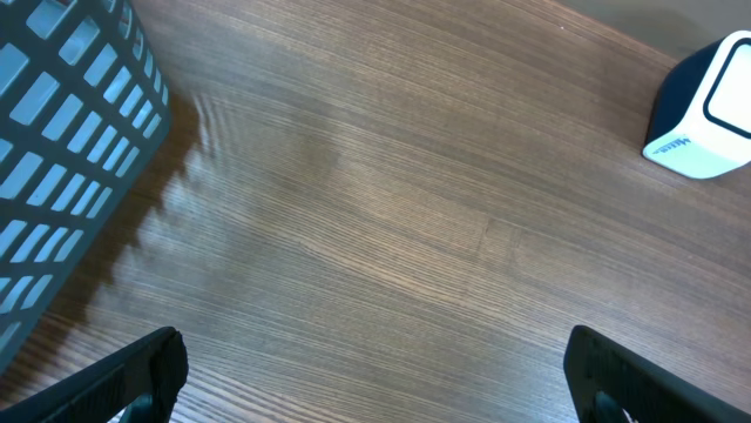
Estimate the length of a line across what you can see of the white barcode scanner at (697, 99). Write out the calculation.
Actual size ≈ 13.1 cm
Opposite edges: (697, 53), (697, 178)
Apparent size = 178 − 53 = 125 px
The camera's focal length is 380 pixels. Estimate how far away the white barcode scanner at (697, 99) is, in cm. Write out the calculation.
Distance = focal length × actual size ÷ apparent size = 380 × 13.1 ÷ 125 = 39.8 cm
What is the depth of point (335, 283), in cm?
34.8
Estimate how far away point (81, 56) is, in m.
0.19
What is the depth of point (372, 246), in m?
0.36
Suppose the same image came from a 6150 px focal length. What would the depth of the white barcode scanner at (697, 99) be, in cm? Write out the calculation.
Distance = focal length × actual size ÷ apparent size = 6150 × 13.1 ÷ 125 = 644.5 cm
